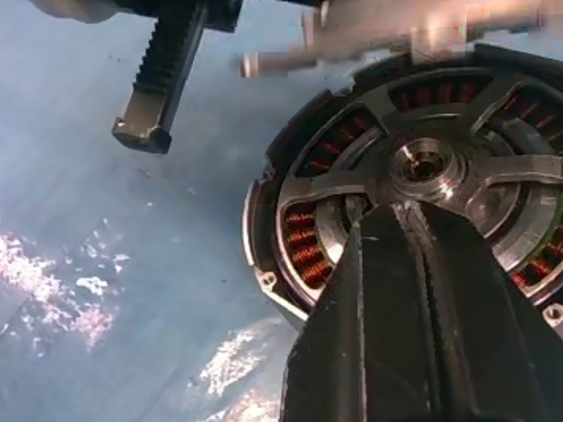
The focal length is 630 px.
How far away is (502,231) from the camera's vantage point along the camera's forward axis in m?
0.140

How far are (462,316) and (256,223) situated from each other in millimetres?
100

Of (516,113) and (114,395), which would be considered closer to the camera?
(516,113)

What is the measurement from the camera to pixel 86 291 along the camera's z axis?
0.728 ft

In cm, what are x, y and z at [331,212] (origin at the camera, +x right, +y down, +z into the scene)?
(1.2, 0.0, 15.2)

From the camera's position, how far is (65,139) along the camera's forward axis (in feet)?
0.928

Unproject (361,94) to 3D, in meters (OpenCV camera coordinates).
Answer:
(0.022, -0.032, 0.166)

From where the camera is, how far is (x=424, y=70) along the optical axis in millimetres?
166

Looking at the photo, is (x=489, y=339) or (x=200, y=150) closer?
(x=489, y=339)

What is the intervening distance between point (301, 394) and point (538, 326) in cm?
2.7

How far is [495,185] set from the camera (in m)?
0.143

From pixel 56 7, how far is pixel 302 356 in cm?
12.7

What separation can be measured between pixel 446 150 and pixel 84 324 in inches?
5.29

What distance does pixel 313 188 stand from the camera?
0.512ft

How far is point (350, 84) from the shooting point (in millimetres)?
170

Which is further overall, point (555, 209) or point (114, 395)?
point (114, 395)

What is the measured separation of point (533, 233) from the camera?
0.136 meters

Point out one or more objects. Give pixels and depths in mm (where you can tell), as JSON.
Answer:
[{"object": "lid", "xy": [465, 11], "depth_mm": 119}, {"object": "housing", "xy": [442, 198]}]
